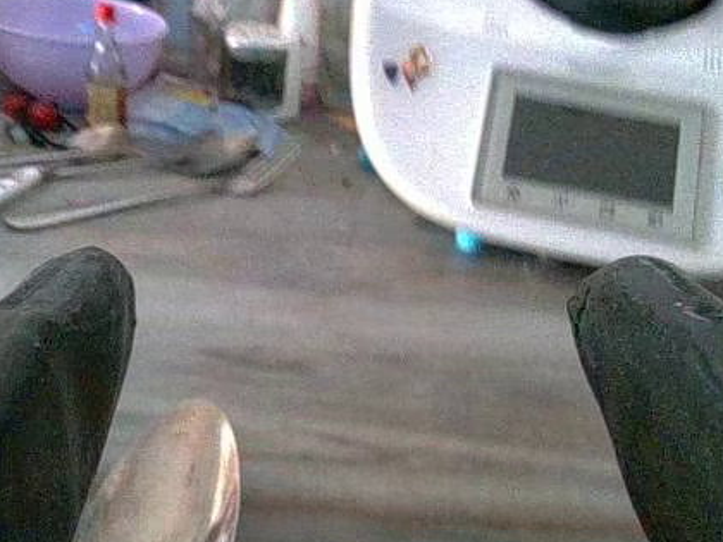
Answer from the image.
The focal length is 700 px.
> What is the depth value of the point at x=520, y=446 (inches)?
About 10 inches.
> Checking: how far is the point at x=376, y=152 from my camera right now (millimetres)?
That's 380 millimetres.
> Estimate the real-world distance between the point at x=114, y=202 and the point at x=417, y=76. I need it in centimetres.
It comes to 18 centimetres.
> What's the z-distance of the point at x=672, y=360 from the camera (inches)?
Roughly 3 inches.
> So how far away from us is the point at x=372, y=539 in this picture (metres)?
Looks like 0.20 metres.
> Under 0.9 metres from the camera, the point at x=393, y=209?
Yes
